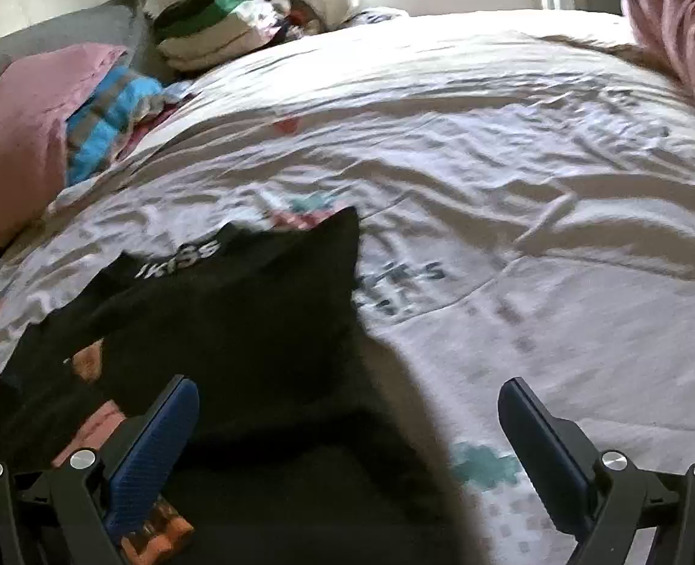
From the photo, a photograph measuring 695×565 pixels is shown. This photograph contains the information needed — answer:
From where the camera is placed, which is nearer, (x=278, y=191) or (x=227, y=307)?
(x=227, y=307)

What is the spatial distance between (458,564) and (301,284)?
0.200m

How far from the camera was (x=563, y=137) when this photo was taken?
34.2 centimetres

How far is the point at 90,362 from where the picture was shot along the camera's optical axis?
10.70 inches

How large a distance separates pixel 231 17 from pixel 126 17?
0.520 m

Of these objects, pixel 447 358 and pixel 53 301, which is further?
pixel 53 301

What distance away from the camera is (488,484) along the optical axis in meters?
0.137

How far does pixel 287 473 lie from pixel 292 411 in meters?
0.036

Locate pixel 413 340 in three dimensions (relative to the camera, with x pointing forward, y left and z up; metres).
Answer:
(0.222, -0.040, -0.035)

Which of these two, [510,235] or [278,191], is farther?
[278,191]

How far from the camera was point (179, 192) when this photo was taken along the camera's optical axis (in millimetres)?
472

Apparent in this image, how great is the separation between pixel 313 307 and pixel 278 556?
15.2 centimetres

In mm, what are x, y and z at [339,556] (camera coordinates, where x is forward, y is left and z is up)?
(135, 4, -124)

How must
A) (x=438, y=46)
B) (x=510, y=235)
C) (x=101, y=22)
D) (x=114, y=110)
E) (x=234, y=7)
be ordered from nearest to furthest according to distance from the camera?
(x=510, y=235)
(x=114, y=110)
(x=438, y=46)
(x=101, y=22)
(x=234, y=7)

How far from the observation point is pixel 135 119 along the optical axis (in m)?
0.736

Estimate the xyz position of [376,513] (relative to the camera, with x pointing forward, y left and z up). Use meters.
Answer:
(0.149, -0.014, -0.108)

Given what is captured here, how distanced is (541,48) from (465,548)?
92.2cm

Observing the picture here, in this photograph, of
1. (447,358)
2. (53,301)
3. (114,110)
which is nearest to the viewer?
(447,358)

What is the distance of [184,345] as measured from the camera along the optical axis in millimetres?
260

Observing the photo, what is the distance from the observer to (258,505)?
0.542 ft

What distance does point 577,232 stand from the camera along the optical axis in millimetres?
243

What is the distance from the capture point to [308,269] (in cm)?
26.6

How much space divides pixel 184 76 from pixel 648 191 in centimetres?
186.5
